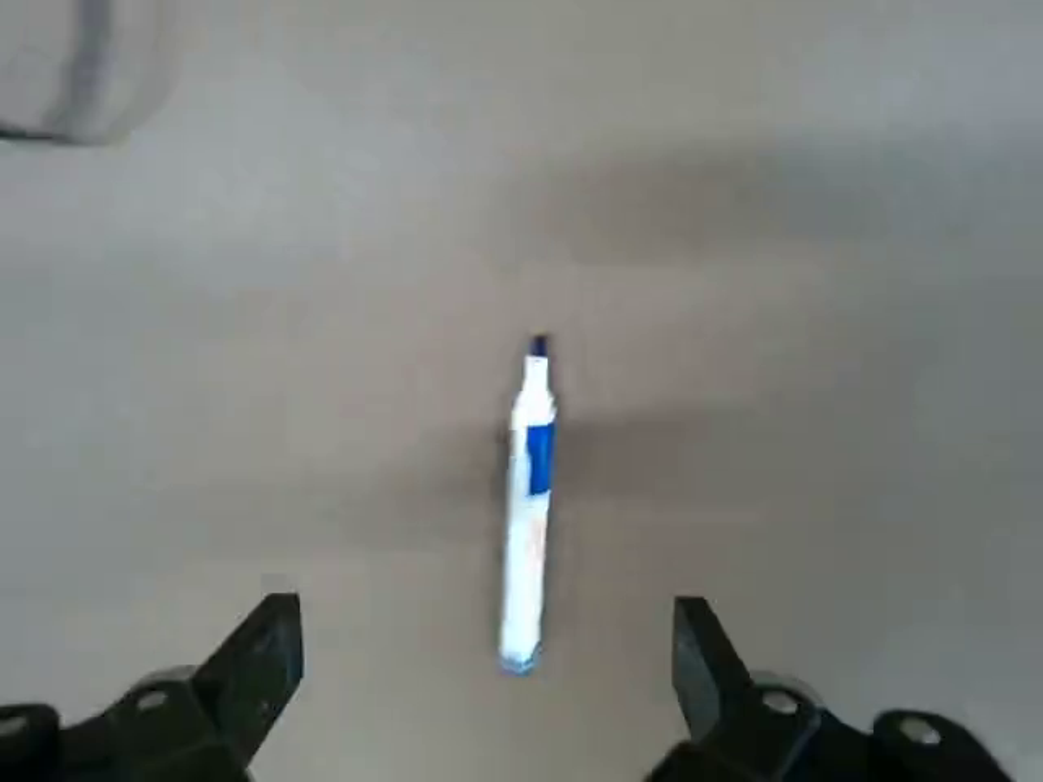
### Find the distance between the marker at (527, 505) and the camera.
0.24 metres

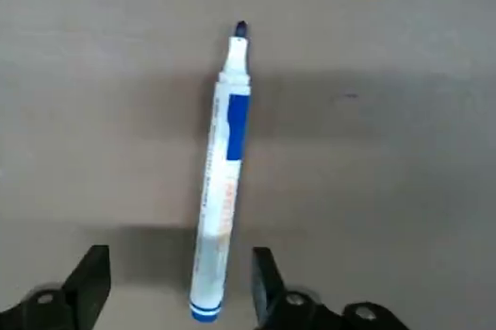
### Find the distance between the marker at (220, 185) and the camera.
0.16 metres

